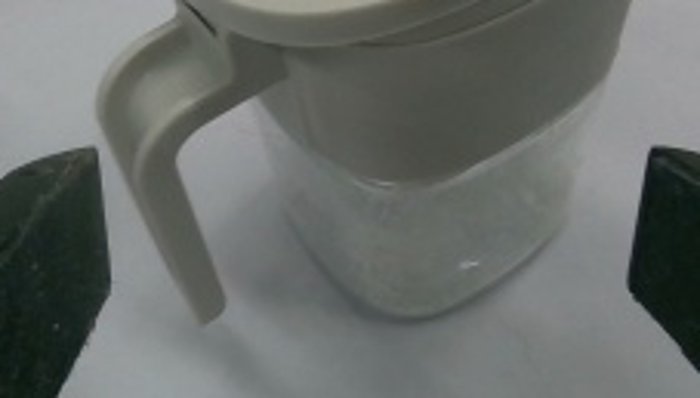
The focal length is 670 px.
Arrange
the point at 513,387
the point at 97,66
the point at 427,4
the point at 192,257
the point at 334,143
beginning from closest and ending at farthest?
the point at 427,4
the point at 334,143
the point at 192,257
the point at 513,387
the point at 97,66

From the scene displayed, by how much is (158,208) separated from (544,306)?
0.105m

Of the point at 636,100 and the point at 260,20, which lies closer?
the point at 260,20

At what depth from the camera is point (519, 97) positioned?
121 millimetres

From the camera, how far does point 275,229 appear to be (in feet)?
0.665

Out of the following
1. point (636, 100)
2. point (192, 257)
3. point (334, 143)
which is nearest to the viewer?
point (334, 143)

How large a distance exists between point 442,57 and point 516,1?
0.56 inches

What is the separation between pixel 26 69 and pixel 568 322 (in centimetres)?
21.5

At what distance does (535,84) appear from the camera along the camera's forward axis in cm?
12.2

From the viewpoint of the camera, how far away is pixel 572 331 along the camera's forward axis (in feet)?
0.578

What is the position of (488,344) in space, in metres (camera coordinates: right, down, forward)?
(0.035, 0.037, 0.177)

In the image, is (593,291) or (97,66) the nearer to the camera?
(593,291)

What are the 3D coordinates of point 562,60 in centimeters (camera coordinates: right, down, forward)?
(3.8, -2.5, 12.2)

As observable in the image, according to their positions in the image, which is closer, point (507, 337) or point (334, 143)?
point (334, 143)

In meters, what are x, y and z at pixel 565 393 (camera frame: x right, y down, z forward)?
(0.052, 0.047, 0.168)

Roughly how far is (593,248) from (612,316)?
0.020 m

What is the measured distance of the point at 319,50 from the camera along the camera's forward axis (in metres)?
0.106

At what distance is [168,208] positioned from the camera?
133mm

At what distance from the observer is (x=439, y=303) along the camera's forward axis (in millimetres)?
180

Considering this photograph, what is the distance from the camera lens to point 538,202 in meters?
0.178

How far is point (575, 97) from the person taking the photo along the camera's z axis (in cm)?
13.4

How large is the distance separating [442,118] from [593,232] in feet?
0.302

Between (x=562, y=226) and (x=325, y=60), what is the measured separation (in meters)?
0.111
